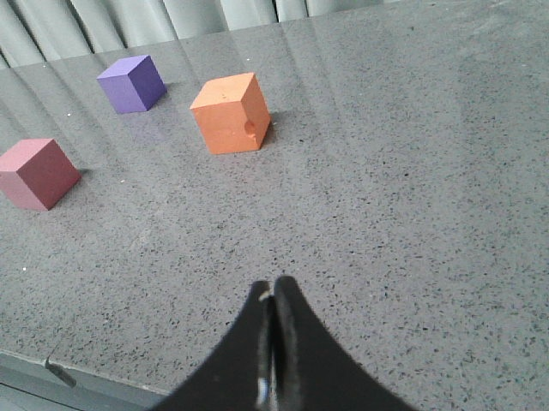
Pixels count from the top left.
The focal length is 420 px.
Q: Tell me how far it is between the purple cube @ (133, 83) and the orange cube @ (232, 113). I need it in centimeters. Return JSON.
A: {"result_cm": 23.5}
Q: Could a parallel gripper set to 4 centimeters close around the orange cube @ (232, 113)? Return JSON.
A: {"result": false}
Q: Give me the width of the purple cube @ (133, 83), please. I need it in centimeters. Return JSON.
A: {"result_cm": 8.2}
